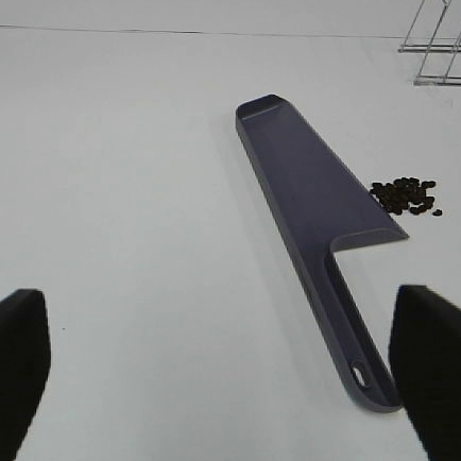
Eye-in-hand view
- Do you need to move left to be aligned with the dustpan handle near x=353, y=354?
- no
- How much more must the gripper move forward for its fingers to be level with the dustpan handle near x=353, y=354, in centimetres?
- about 20.9 centimetres
